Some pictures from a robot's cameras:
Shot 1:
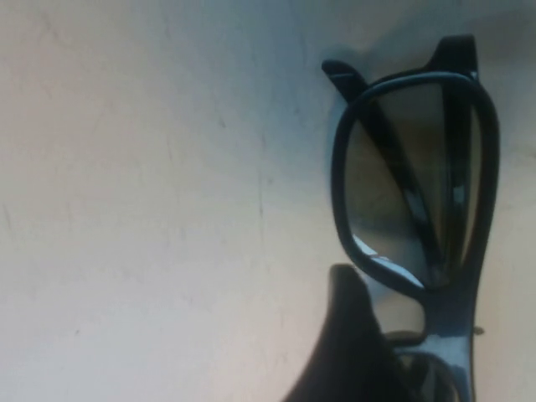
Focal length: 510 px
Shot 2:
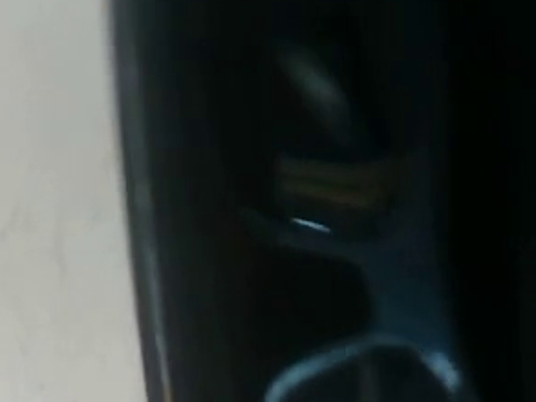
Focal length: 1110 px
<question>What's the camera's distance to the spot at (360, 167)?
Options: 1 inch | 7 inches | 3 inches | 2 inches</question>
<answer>7 inches</answer>
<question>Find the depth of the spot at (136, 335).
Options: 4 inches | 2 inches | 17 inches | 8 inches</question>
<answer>8 inches</answer>
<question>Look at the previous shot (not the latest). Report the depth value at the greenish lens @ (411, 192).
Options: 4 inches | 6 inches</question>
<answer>6 inches</answer>
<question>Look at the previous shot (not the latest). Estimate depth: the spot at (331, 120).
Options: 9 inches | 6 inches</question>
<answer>6 inches</answer>
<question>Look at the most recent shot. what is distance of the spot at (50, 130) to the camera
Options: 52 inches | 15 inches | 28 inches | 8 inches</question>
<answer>8 inches</answer>
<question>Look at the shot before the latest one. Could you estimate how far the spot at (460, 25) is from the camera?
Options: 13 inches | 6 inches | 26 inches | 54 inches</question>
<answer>6 inches</answer>
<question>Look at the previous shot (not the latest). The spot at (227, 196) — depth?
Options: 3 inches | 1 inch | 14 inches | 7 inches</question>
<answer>7 inches</answer>
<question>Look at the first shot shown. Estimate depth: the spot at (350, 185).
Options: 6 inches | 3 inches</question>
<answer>6 inches</answer>
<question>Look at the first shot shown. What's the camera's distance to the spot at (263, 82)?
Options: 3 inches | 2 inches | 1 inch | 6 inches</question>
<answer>6 inches</answer>
